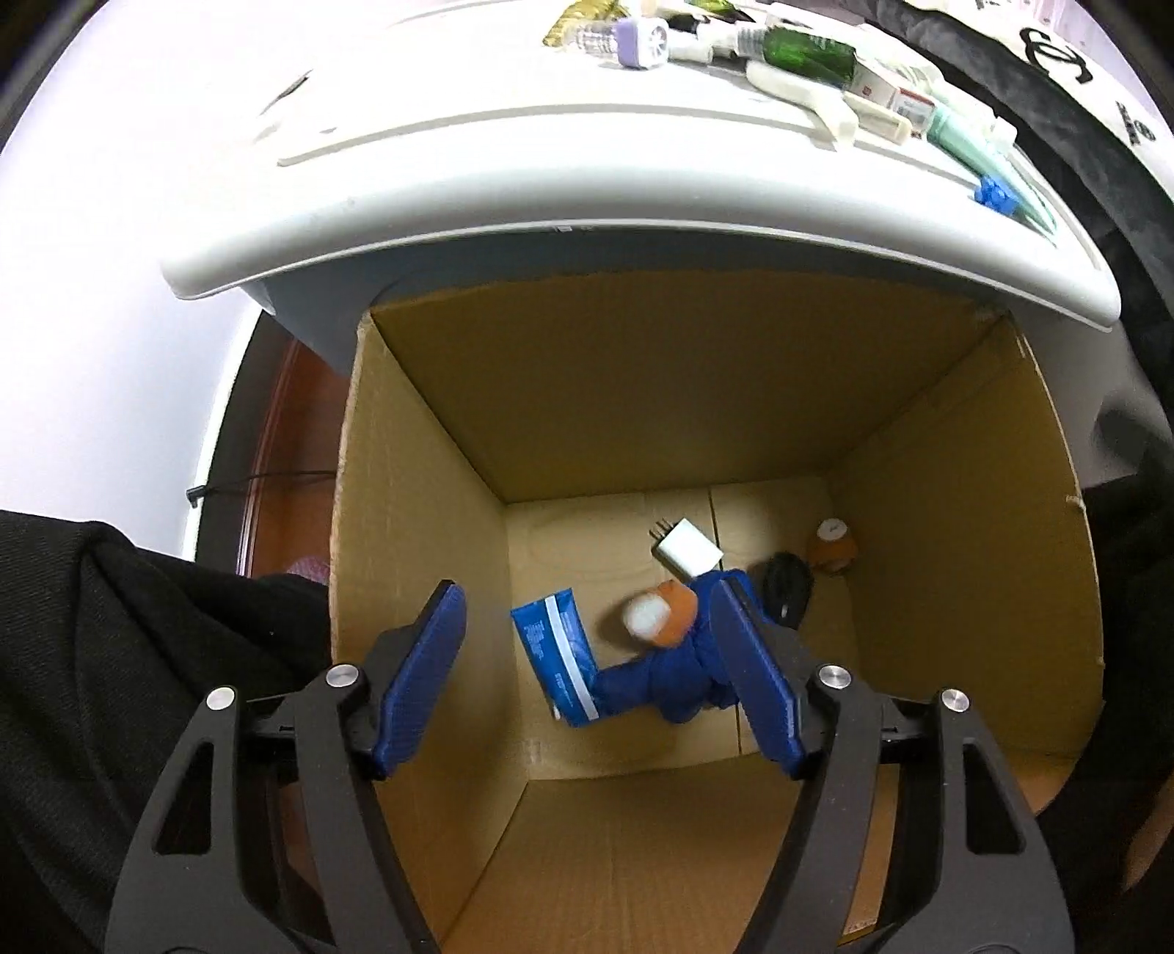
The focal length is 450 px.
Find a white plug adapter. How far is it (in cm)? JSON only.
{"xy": [687, 546], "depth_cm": 41.4}
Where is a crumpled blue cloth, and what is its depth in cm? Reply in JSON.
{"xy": [675, 674], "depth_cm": 35.0}
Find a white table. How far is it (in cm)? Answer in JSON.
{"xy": [513, 169], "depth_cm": 12.4}
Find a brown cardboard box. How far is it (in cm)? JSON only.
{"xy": [954, 513], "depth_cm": 24.7}
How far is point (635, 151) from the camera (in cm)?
12.5
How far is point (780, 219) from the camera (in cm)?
13.0
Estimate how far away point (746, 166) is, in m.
0.125
